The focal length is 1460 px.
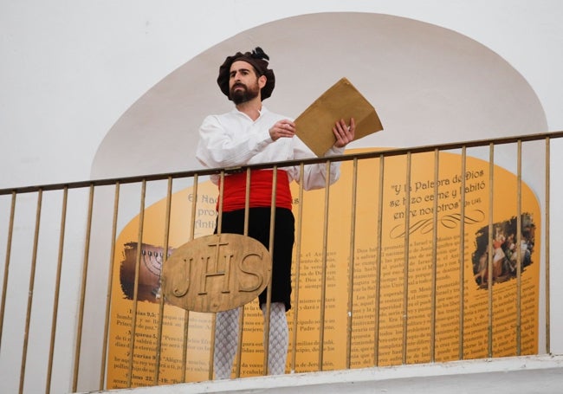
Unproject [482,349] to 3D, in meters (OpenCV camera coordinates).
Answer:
(1.19, 0.90, 8.66)

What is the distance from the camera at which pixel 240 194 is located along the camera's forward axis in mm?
7391

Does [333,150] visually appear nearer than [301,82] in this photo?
Yes

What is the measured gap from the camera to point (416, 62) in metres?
9.05

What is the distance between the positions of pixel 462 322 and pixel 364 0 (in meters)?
2.87

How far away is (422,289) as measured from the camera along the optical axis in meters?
8.85

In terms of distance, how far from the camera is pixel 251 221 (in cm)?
738

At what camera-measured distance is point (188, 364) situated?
916 centimetres

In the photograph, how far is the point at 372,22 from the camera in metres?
8.93

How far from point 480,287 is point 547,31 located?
1.57 m

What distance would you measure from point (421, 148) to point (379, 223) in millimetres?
419

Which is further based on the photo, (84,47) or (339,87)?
(84,47)

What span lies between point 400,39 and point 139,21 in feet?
5.46

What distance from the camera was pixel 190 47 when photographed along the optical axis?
912 centimetres

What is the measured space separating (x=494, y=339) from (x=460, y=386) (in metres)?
2.14

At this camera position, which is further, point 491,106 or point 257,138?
point 491,106

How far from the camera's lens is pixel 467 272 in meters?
8.83

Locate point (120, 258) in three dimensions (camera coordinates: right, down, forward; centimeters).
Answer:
(-103, 40, 938)

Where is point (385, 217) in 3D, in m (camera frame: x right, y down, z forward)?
(0.65, 0.13, 9.13)

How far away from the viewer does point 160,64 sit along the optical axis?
29.9 ft

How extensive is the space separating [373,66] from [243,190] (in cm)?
208
